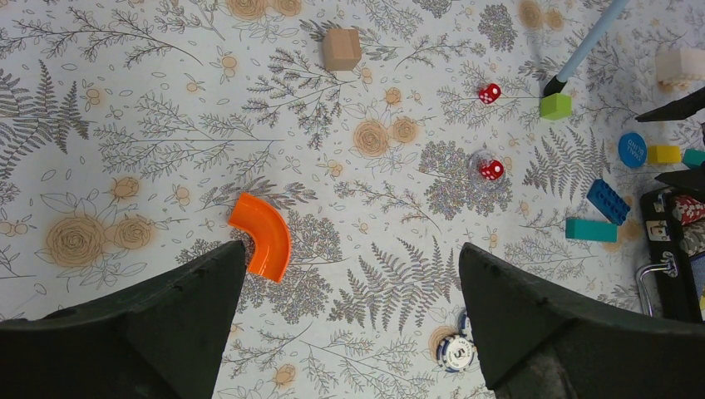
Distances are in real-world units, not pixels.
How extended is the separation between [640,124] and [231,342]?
614 millimetres

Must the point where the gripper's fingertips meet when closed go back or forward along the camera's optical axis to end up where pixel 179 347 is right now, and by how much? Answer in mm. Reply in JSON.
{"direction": "back", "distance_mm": 56}

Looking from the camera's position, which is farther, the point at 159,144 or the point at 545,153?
the point at 545,153

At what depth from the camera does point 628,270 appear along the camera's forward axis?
490mm

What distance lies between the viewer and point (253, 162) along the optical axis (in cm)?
34.0

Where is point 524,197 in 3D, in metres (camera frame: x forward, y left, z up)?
(0.440, -0.210, 0.007)

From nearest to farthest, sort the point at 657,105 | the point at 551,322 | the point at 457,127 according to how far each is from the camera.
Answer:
1. the point at 551,322
2. the point at 457,127
3. the point at 657,105

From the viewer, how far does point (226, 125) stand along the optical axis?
33.4 centimetres

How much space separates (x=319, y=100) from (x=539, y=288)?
0.311 meters

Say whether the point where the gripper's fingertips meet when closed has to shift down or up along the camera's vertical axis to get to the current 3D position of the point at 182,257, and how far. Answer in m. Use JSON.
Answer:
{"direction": "down", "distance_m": 0.029}

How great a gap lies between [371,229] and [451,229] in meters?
0.098

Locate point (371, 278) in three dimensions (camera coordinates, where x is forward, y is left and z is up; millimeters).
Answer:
(370, -18, -77)

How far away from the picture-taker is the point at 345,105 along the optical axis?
0.373 metres

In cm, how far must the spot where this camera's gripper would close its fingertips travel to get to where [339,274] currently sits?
21.7

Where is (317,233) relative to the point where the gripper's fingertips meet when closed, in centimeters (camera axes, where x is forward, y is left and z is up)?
(20.6, 3.4, -1.1)

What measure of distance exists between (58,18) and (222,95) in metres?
0.140

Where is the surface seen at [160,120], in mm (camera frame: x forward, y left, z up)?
(316, 173, 74)

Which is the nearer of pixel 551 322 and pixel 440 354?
pixel 551 322

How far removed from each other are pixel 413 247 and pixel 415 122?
138 mm

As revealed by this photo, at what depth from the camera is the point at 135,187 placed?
1.006ft

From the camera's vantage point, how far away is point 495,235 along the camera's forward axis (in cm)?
42.3

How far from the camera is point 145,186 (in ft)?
1.014

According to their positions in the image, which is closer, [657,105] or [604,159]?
[604,159]

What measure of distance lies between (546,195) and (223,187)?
0.386m

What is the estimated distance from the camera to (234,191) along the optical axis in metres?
0.332

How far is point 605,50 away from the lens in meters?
0.504

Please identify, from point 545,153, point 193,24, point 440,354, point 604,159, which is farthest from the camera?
point 604,159
